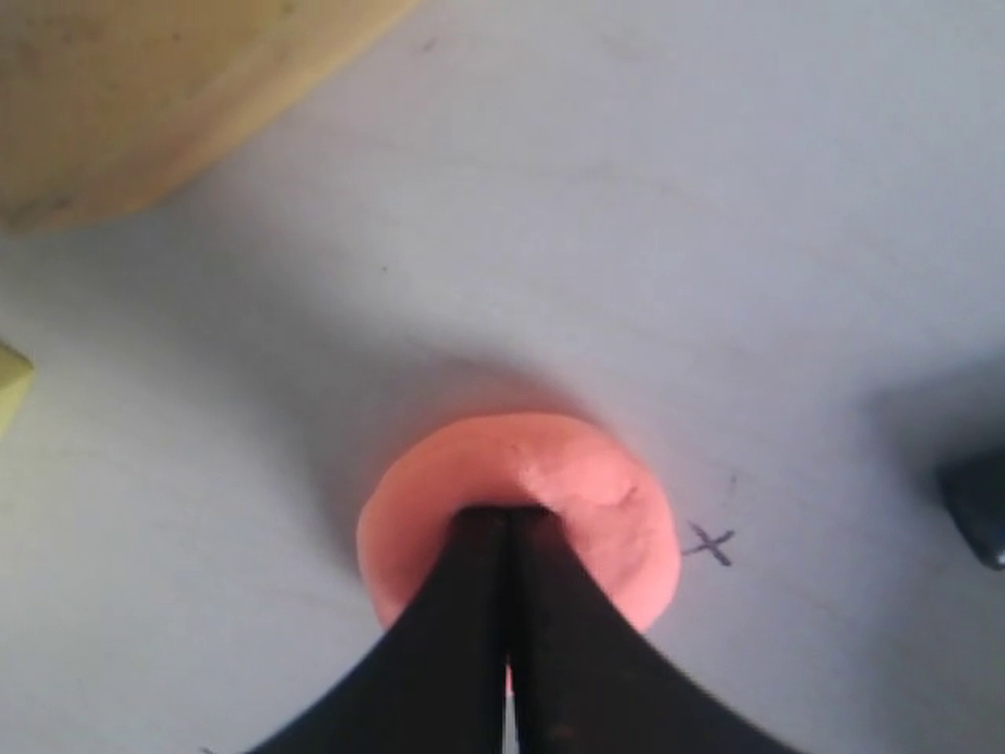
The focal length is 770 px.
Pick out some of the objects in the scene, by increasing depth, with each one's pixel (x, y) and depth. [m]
- black plastic object: [974, 489], 0.111 m
- pink round soft object: [616, 516], 0.116 m

